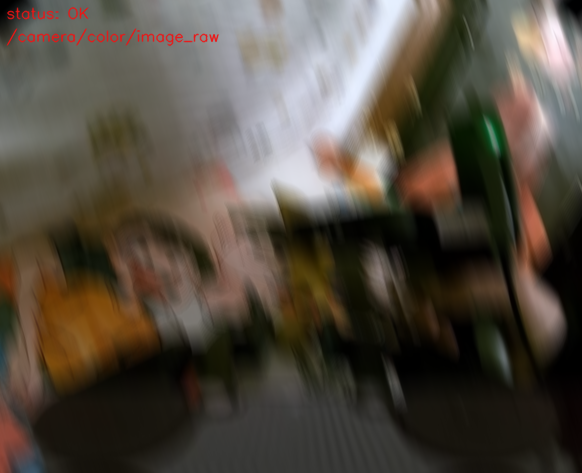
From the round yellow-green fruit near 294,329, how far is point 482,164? 0.12 m
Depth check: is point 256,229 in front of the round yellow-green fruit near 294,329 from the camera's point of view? no
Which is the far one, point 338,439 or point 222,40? point 222,40
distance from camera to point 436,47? 0.54 m
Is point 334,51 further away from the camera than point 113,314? yes
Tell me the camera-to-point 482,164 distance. 0.09 m
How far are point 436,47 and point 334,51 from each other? 0.56 m
